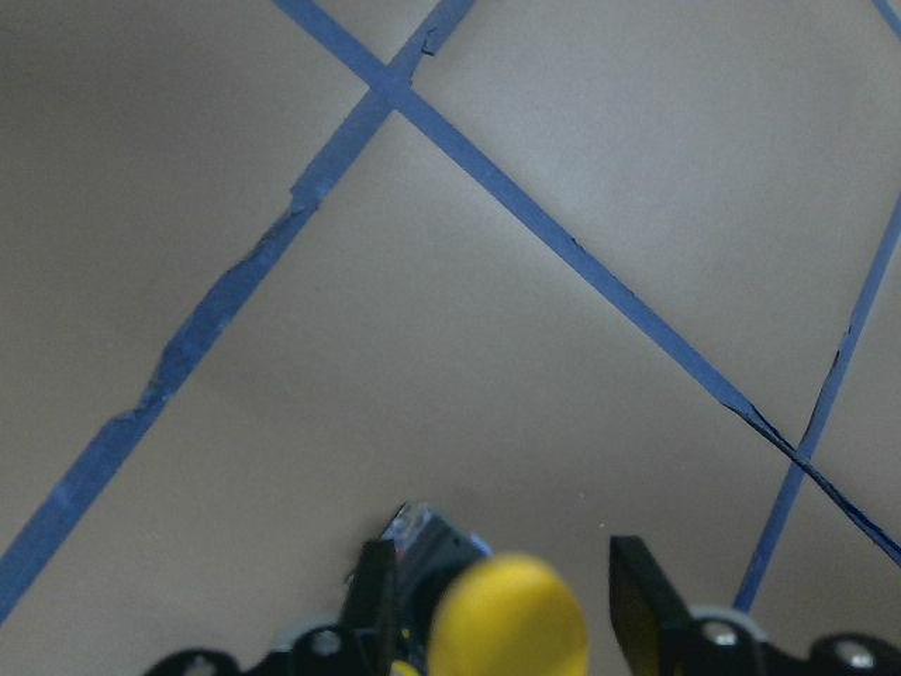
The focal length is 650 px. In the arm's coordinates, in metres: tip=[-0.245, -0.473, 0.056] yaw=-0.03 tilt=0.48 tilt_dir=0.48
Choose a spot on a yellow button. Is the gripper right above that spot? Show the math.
Yellow button: at (508, 618)
Where the gripper would land: (501, 573)
Error right in the picture: about -0.004 m
Error up in the picture: about -0.008 m
Picture right, in the arm's axes = (cos(yaw), sin(yaw)) = (cos(-0.03), sin(-0.03)) = (1.000, -0.030)
Picture up, in the arm's axes = (-sin(yaw), cos(yaw)) = (0.030, 1.000)
Move = error right * picture right + error up * picture up = -0.004 * (1.000, -0.030) + (-0.008) * (0.030, 1.000) = (-0.004, -0.008) m
Target = tip + move = (-0.245, -0.473) + (-0.004, -0.008) = (-0.249, -0.481) m
Distance to move = sqrt((-0.004)^2 + (-0.008)^2) = 0.009 m
Lined up (within 0.02 m)? 0.009 < 0.02, so yes
